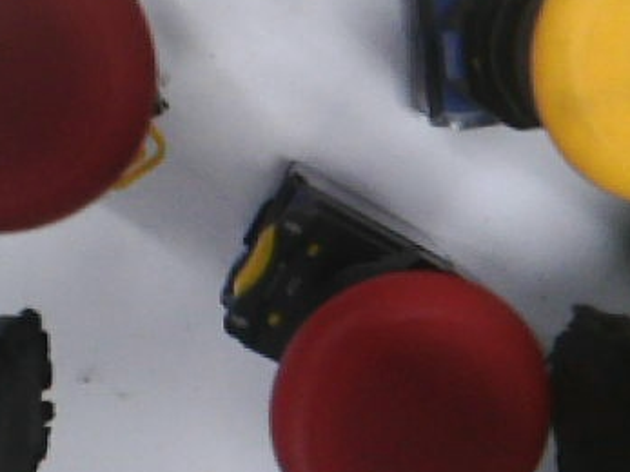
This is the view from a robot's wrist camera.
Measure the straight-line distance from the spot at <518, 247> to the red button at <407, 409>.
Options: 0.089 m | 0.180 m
0.089 m

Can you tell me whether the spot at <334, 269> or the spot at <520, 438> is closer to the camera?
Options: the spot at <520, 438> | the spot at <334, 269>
the spot at <520, 438>

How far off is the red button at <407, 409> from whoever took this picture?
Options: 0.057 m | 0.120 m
0.120 m

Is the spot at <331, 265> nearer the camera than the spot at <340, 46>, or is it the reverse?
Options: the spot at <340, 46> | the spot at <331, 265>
the spot at <331, 265>

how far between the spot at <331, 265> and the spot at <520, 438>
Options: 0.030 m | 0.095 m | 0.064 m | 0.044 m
0.044 m

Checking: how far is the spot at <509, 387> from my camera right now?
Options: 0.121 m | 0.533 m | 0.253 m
0.121 m

